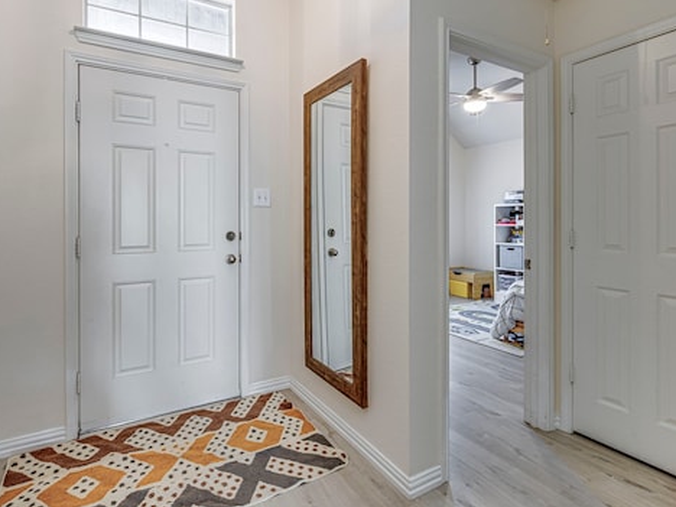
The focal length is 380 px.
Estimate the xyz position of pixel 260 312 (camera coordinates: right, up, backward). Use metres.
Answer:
(-0.53, -0.40, -2.59)

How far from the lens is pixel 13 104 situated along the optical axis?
5.92ft

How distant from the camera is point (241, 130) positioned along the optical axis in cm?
245

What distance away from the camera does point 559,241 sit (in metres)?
2.24

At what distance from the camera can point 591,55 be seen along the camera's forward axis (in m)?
2.05

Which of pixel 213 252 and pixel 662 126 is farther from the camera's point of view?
pixel 213 252

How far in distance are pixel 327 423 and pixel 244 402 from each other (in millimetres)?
581

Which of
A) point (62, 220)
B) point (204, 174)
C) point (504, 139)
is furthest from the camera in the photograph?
point (504, 139)

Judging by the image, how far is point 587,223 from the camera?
213 centimetres

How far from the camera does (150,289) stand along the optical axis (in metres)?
2.21

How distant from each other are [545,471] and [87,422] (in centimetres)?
235

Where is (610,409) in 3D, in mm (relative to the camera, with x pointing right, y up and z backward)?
(1380, -791, -2098)

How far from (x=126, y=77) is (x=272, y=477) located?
2240mm

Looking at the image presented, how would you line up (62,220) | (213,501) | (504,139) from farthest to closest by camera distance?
(504,139), (62,220), (213,501)

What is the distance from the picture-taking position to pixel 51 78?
1886 millimetres

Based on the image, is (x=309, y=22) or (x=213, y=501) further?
(x=309, y=22)

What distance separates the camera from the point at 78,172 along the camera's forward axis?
1.97 meters

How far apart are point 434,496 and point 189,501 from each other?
3.39 ft

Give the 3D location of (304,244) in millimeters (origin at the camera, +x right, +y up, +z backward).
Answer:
(-234, 62, -2538)

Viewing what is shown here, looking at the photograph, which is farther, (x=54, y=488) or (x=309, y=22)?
(x=309, y=22)

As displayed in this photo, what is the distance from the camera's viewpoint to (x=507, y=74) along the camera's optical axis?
15.7 ft

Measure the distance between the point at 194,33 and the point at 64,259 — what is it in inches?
62.1

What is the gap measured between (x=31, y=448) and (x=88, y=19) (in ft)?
7.61
